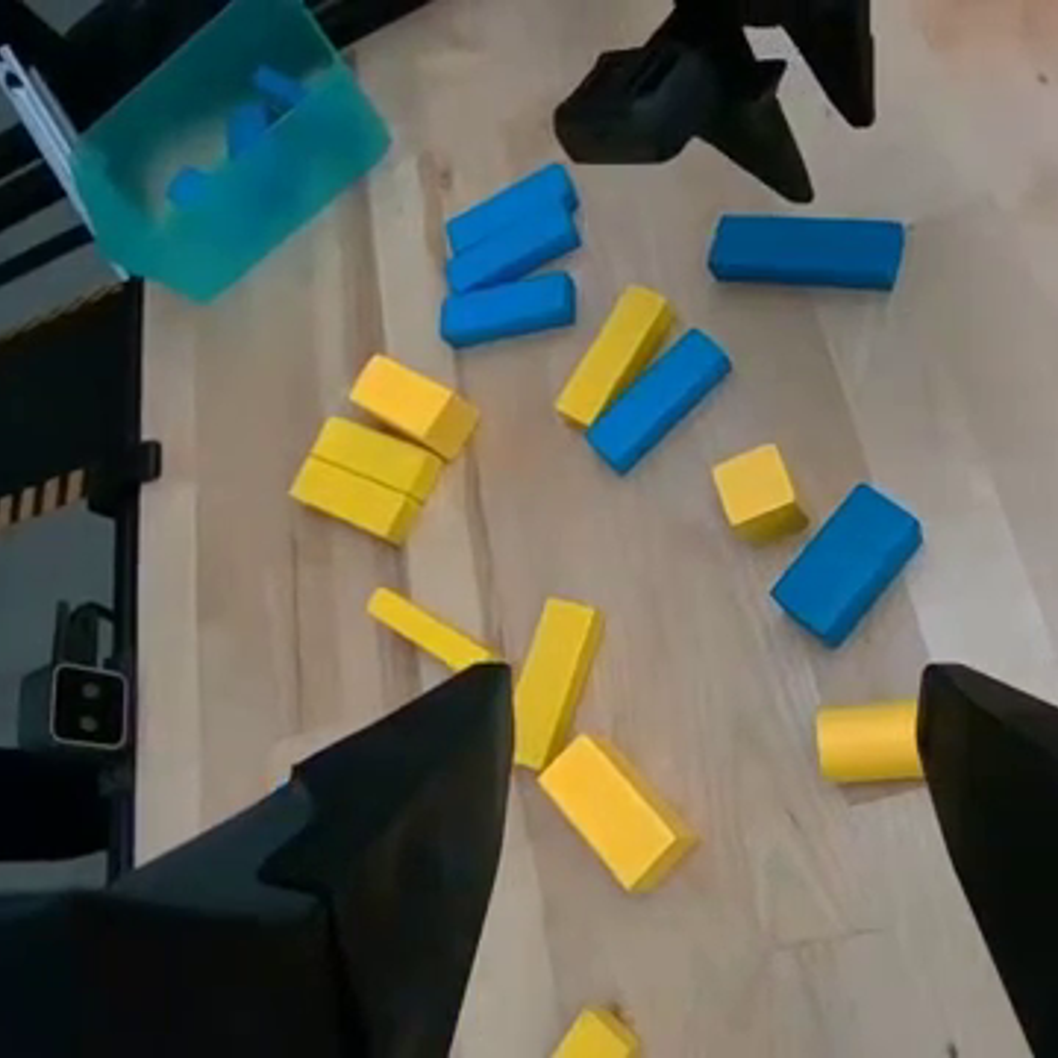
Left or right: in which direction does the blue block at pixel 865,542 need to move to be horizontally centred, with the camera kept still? Left.
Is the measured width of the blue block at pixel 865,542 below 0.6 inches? No.
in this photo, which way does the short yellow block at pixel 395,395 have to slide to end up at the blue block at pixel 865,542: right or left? Right.
